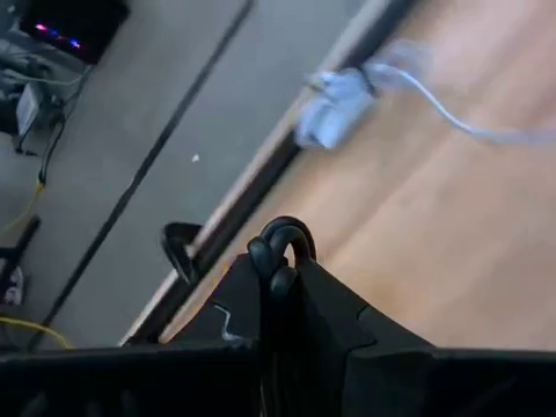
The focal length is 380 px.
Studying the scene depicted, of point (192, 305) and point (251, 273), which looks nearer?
point (251, 273)

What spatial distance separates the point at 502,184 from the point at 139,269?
6.046 feet

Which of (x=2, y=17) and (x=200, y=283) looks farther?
(x=2, y=17)

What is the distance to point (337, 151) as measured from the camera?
35.7 cm

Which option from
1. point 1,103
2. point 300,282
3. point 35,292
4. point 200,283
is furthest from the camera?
point 1,103

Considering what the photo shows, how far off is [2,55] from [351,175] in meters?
3.31

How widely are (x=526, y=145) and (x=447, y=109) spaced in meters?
0.06

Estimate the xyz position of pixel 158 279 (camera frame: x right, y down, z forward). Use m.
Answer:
(-0.581, 0.344, 1.774)

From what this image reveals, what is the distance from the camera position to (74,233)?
229.6 cm

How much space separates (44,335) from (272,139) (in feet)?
8.45

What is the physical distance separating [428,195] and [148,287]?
1.73 m

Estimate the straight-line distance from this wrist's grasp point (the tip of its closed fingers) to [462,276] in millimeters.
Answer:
222

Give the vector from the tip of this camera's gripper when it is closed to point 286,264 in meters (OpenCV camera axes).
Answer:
(0.000, -0.005, -0.011)

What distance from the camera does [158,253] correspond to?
1.80 meters

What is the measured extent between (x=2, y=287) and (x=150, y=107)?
197.5 centimetres

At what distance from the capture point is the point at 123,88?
222.8 centimetres

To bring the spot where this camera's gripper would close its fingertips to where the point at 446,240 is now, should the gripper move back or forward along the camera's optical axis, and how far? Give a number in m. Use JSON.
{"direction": "forward", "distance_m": 0.183}

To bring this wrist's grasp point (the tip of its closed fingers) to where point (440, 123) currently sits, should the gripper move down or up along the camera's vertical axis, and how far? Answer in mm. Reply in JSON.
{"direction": "up", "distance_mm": 88}

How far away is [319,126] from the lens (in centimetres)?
34.6

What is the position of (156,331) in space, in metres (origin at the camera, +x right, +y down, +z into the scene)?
(-0.147, 0.150, 0.444)

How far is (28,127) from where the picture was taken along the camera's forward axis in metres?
2.64

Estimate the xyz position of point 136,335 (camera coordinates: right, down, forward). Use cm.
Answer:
(-17.6, 15.7, 45.1)

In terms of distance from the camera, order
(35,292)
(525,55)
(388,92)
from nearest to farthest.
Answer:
(525,55) < (388,92) < (35,292)

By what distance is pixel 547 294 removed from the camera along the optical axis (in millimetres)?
257

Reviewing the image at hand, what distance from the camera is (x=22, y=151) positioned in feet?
9.12

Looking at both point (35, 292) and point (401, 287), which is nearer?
point (401, 287)

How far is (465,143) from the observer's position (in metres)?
0.30
